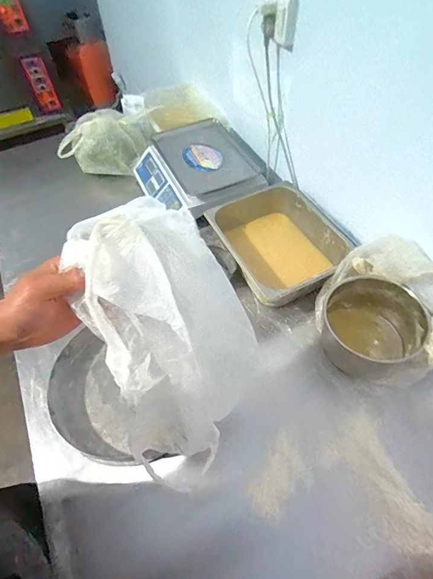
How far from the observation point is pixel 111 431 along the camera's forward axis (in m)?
0.667

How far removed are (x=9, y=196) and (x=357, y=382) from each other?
54.79 inches

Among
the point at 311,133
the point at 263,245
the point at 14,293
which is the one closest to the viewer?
the point at 14,293

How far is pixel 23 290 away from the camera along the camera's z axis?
0.331 meters

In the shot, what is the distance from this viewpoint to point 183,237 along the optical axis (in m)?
0.373

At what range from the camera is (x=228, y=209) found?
948 millimetres

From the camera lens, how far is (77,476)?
63.8 centimetres

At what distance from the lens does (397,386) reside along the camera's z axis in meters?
0.695

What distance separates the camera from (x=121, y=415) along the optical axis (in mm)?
676

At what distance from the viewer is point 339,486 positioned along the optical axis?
623 millimetres

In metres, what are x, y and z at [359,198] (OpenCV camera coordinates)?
(0.370, -0.235, 0.882)

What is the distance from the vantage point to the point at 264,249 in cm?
104.3

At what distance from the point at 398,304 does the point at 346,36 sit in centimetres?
60.1

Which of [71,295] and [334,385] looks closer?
[71,295]

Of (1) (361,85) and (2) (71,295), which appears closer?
(2) (71,295)

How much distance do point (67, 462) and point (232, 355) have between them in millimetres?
399

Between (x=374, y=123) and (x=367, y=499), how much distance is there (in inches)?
31.47

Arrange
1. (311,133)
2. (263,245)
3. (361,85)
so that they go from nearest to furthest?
(361,85) → (311,133) → (263,245)

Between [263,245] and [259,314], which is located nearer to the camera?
[259,314]

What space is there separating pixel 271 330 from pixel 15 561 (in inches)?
23.26

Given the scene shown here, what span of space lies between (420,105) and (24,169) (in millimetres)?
1210

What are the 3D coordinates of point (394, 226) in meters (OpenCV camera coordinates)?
(0.439, -0.155, 0.842)

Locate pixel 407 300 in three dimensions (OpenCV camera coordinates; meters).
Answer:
(0.398, 0.022, 0.711)
